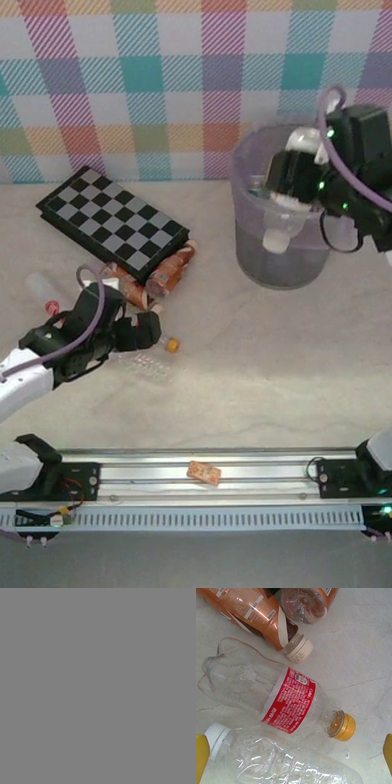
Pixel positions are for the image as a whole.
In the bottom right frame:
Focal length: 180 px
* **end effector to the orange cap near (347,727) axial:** 0.07 metres
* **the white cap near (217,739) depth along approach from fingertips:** 0.05 metres
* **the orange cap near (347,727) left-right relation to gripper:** right
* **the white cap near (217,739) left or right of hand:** left
